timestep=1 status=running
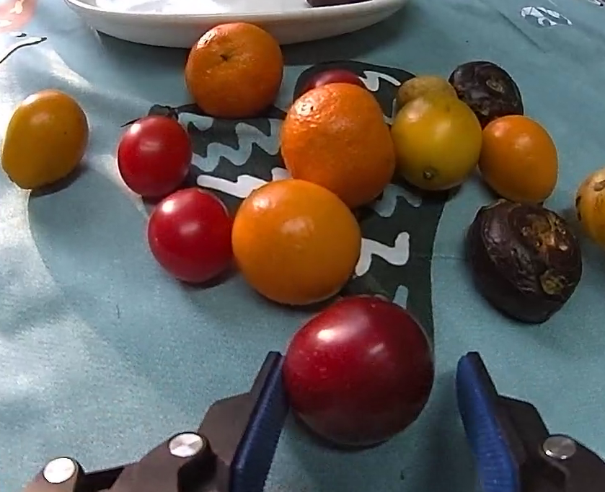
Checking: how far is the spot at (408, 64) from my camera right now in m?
It's about 0.241 meters away.

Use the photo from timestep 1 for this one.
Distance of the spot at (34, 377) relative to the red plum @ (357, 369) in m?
That's roughly 0.104 meters.

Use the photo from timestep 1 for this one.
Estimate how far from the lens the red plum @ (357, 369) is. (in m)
Depth: 0.098 meters.

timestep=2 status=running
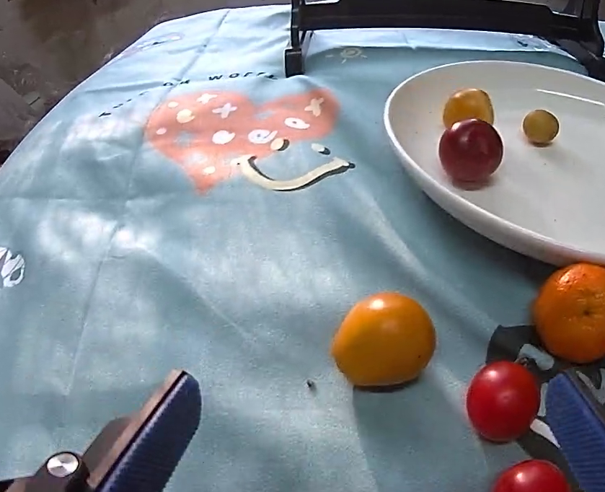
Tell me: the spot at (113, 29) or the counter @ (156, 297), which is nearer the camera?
Looks like the counter @ (156, 297).

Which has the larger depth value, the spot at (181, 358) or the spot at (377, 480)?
The spot at (181, 358) is the more distant one.

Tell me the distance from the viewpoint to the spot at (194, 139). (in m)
About 0.324 meters from the camera.

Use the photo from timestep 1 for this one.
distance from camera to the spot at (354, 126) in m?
Somewhere near 0.146 meters.

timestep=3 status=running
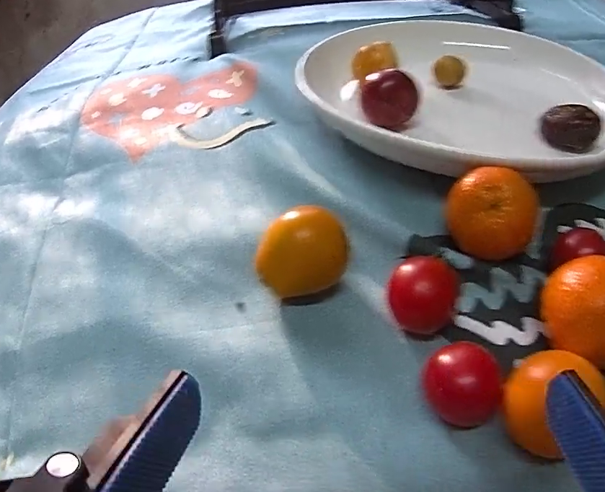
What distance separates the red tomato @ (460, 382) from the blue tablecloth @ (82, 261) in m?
Around 0.200 meters.

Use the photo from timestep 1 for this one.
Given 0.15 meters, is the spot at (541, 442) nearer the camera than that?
Yes

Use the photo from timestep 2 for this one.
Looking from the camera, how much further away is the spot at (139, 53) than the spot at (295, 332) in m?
The spot at (139, 53) is 0.310 meters farther back.

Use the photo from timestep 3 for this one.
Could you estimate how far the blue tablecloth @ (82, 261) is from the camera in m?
Estimated at 0.225 meters.

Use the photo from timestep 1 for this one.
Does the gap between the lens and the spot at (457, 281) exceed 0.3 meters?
No

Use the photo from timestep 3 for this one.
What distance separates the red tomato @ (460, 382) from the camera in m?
0.138 meters, roughly.

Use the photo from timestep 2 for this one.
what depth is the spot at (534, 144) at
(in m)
Estimated at 0.291 meters.

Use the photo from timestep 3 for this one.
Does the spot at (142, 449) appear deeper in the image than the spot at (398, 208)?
No

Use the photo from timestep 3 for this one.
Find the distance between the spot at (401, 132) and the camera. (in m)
The camera is 0.276 meters from the spot at (401, 132).

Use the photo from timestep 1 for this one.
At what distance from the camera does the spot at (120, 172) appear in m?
It's about 0.159 meters away.

